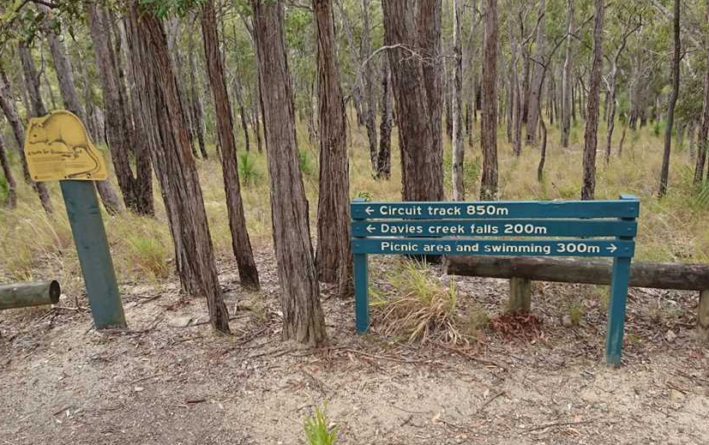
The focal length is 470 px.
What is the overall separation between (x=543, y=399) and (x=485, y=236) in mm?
1164

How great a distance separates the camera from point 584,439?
2.77m

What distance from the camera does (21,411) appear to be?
322 cm

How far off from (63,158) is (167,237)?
2890 millimetres

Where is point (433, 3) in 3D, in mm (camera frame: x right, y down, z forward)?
(867, -2397, 5185)

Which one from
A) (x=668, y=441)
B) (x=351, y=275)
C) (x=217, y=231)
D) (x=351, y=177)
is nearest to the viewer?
(x=668, y=441)

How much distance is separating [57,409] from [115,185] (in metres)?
9.02

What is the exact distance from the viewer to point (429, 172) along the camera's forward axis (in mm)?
5278

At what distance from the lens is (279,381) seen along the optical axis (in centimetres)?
340

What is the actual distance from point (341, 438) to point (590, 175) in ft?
22.0

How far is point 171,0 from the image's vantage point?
2.43 m

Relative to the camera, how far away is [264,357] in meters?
3.65

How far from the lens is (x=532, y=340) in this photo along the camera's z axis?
3746 mm

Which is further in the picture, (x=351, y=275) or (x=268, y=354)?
(x=351, y=275)

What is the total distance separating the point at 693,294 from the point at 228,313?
14.5 feet

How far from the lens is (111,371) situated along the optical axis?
3.59m

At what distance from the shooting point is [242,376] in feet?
11.4

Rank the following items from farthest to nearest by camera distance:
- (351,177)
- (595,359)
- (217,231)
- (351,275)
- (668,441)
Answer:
(351,177) > (217,231) > (351,275) > (595,359) > (668,441)

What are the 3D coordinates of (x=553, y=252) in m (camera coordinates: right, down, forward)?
(1.39, 0.21, 3.28)

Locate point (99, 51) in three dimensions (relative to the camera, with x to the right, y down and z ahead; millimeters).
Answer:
(-3649, -2437, 6810)

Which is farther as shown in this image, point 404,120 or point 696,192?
point 696,192

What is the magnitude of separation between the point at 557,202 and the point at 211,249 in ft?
8.58

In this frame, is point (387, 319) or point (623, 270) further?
point (387, 319)
